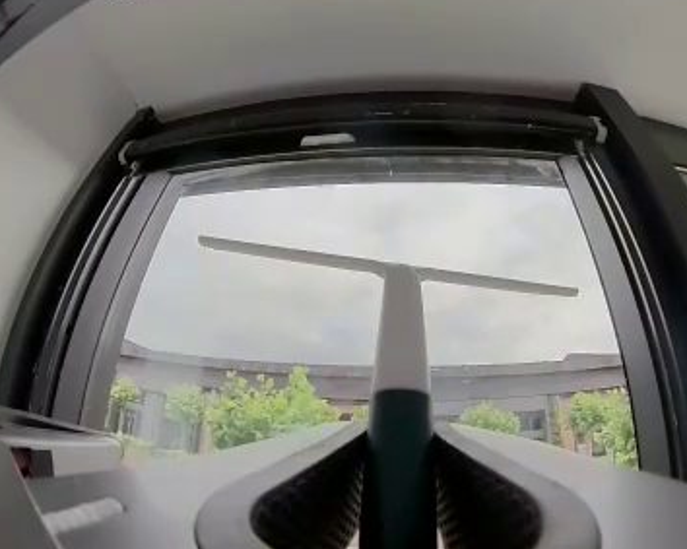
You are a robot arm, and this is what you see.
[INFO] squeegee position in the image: (396,361)
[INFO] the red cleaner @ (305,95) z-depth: red cleaner not found
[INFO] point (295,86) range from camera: 49.0 cm
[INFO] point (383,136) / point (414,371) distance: 38.3 cm
